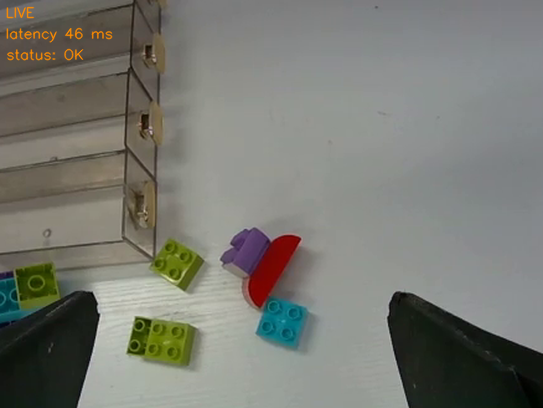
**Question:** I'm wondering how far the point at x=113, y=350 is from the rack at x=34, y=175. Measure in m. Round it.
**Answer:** It comes to 0.17 meters.

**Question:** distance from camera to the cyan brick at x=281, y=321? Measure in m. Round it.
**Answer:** Close to 0.37 meters.

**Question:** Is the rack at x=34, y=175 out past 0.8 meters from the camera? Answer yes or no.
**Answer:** no

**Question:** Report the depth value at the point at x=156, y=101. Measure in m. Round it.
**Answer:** That's 0.48 meters.

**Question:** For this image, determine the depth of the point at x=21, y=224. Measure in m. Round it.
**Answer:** 0.46 meters.

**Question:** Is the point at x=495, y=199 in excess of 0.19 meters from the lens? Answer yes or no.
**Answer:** yes

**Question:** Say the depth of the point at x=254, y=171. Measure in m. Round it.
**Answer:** That's 0.45 meters.

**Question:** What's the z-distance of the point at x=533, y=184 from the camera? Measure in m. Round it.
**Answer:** Looks like 0.40 meters.

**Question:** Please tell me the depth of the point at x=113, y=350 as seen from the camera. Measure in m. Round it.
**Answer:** It's about 0.40 meters away.

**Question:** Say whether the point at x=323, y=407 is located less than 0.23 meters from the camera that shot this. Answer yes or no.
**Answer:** no

